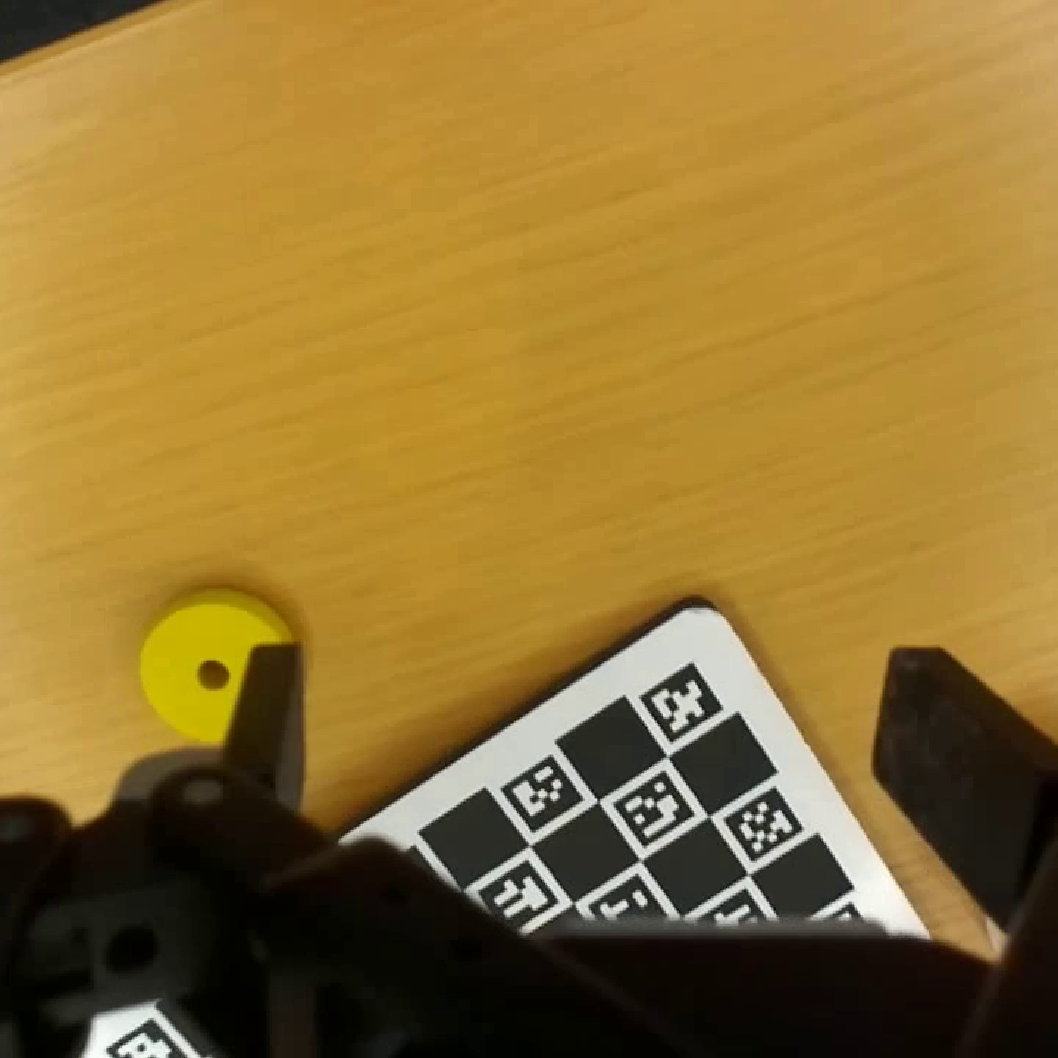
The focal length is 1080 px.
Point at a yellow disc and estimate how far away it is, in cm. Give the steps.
Position in the image: (207, 629)
Edges: (163, 718), (247, 595)
Size in pixels = sqrt((247 - 163)**2 + (718 - 595)**2) = 149 px
Physical size ~ 3.6 cm
Depth = focal length * physical size / size in pixels = 1080 * 3.6 / 149 = 26.1 cm
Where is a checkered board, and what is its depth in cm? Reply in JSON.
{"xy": [639, 805], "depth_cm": 26.2}
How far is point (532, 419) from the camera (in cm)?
24.5
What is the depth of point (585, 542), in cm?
25.3
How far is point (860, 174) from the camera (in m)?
0.23
